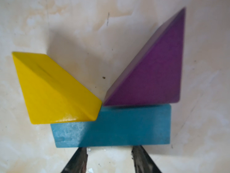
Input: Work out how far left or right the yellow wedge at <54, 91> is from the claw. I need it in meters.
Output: left 0.032m
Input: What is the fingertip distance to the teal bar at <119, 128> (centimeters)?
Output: 3.3cm
